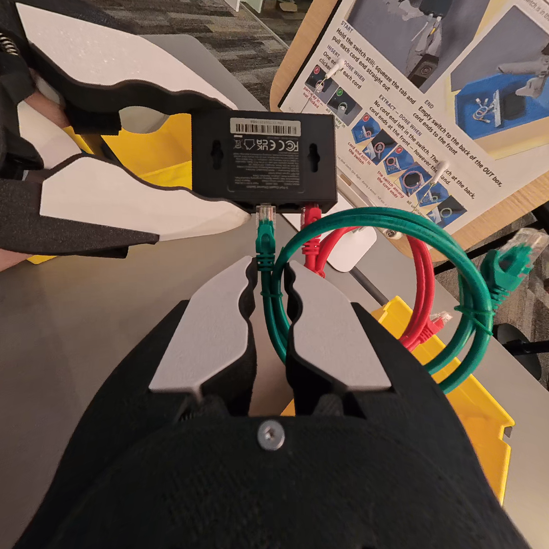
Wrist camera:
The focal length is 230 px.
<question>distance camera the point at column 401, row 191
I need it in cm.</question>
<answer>29.4 centimetres</answer>
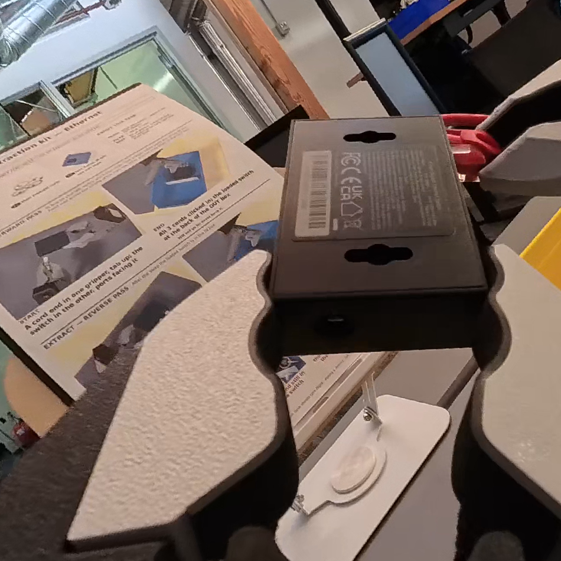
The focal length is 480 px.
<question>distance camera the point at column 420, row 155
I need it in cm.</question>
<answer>14.1 centimetres</answer>
